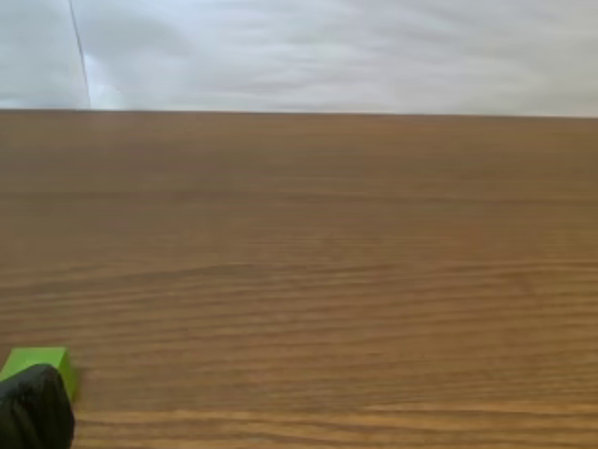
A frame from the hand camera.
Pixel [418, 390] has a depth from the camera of 31.7 centimetres.
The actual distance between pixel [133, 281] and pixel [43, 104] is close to 32.9 centimetres.
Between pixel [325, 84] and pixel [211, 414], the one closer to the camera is pixel [211, 414].
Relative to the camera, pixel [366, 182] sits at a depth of 50.5 centimetres.
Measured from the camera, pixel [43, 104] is 64.7 centimetres away.
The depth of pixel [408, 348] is 34.3 centimetres.
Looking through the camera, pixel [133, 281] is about 40.3 centimetres away.
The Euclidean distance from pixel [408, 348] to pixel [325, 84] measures 34.7 centimetres.
